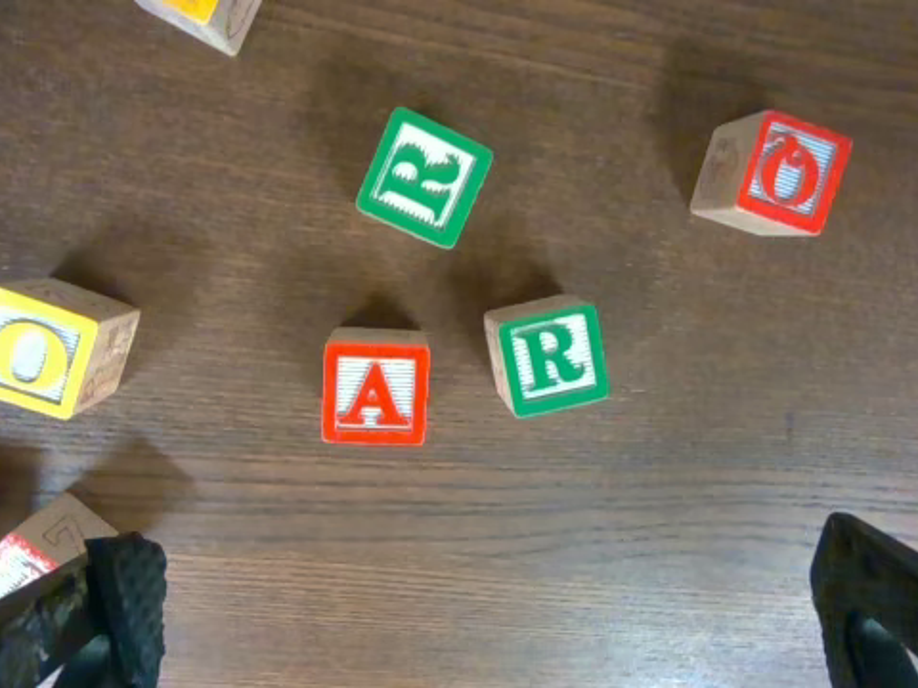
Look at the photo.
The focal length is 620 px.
<question>Teleop check — nudging the hand 200 millimeters forward, would it still be short of the block located at <54, 331>? Write 1 for yes and 0 for no.</question>
<answer>0</answer>
<question>For a straight-on approach to the block located at <54, 331>, what lateral and vertical repositioning does the gripper need first? Use millimeters. Answer in a sentence.</question>
<answer>Move the gripper 113 millimeters left and 1 millimeter up.</answer>
<question>How distant is the cube located at <777, 159> from the gripper fingertips? Use millimeters. Tell me briefly.</question>
<answer>Looks like 155 millimeters.</answer>
